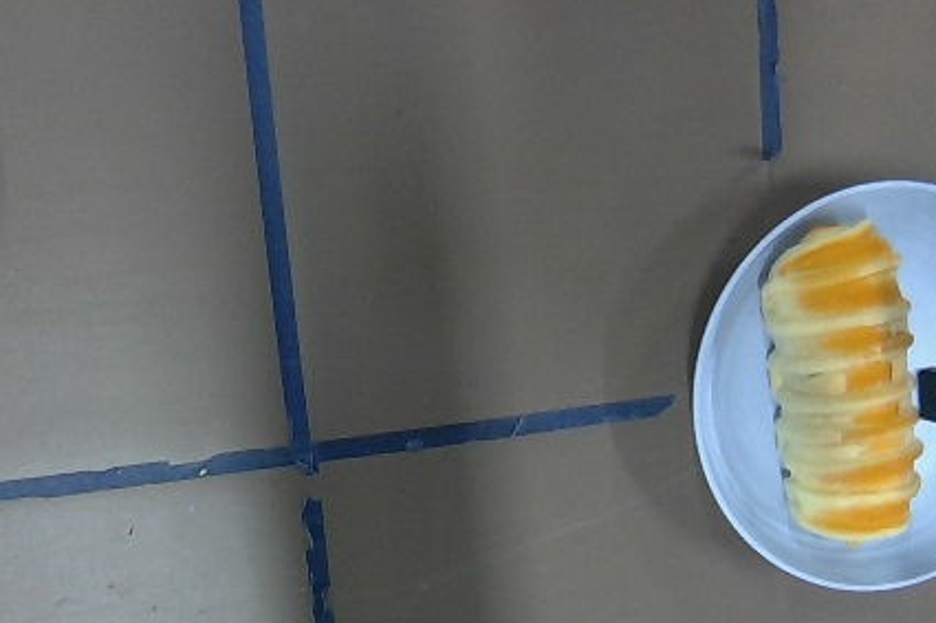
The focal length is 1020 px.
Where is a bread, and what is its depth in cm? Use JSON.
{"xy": [840, 417], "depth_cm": 47.4}
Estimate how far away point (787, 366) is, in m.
0.485
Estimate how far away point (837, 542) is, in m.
0.526
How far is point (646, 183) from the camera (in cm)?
49.2
